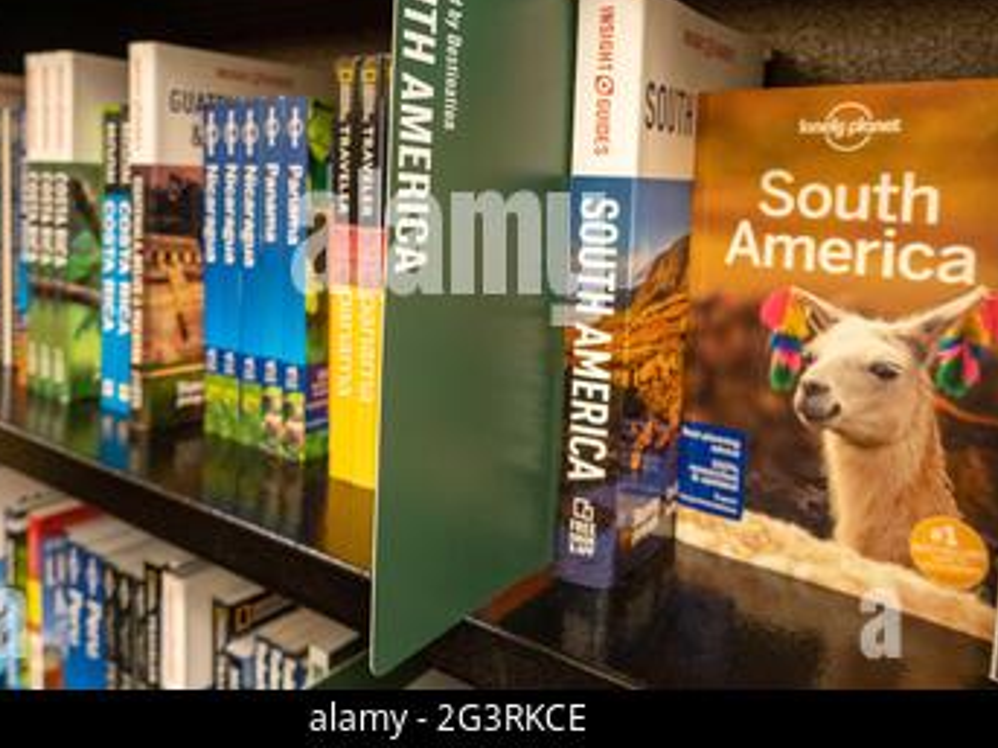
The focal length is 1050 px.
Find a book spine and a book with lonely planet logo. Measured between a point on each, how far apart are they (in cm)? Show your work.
Book spine: pixel (597, 283), depth ≈ 37.9 cm
Book with lonely planet logo: pixel (859, 336), depth ≈ 39.0 cm
Offset across the image ≈ 10.1 cm
Depth offset = 39.0 - 37.9 = 1.1 cm
Total distance = √(offset across the image² + depth offset²) = √(10.1² + 1.1²) = 10.2 cm
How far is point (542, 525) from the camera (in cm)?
39.6
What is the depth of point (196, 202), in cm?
53.1
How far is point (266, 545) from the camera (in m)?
0.42
